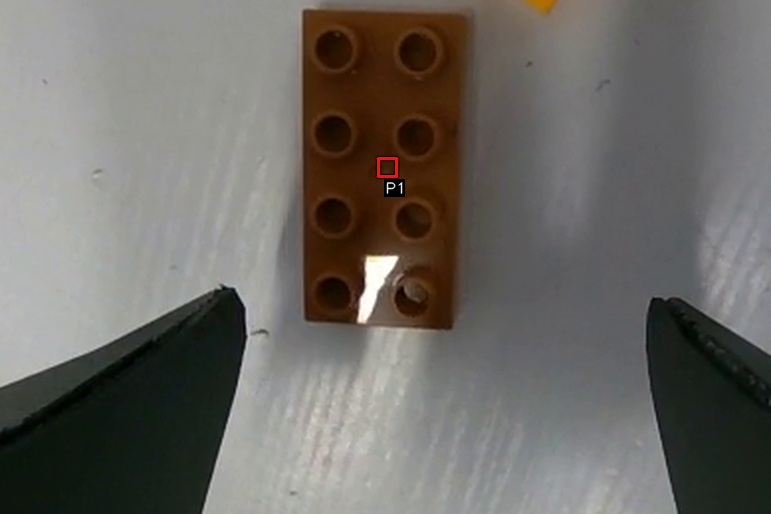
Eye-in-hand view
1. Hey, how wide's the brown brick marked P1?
Around 1.2 inches
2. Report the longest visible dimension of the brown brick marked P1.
Around 2.5 inches
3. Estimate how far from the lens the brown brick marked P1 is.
Around 6.1 inches
